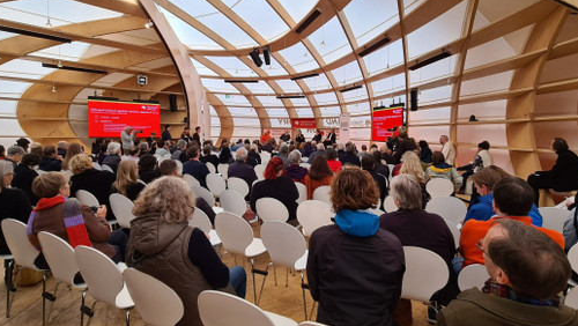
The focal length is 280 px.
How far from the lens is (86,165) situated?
3.66 metres

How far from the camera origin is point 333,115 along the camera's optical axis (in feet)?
56.7

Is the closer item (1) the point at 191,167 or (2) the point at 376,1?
(1) the point at 191,167

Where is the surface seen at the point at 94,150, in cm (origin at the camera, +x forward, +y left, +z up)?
(859, 583, 38)

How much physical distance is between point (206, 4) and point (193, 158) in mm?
6583

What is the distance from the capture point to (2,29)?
24.2ft

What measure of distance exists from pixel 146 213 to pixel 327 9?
8724mm

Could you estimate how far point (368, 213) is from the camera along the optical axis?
155cm

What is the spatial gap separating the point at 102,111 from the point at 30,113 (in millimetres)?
2957

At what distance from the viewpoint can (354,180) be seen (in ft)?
5.60

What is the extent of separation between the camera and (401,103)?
10817 millimetres

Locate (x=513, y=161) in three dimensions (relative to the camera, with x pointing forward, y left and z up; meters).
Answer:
(6.81, -5.52, 0.05)

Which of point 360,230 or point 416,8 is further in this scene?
point 416,8

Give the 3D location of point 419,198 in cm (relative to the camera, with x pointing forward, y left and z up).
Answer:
(208, -97, -26)

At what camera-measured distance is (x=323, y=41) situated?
1107cm

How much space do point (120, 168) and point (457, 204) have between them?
161 inches

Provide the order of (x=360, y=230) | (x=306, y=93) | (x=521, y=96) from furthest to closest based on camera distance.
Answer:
1. (x=306, y=93)
2. (x=521, y=96)
3. (x=360, y=230)

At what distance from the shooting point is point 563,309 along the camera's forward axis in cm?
83

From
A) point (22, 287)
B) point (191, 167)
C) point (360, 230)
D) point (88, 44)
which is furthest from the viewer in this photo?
point (88, 44)

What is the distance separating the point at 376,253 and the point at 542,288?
690 mm

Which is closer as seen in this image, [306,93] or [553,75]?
[553,75]

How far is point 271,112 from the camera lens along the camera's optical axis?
2008cm

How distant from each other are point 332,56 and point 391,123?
3868mm
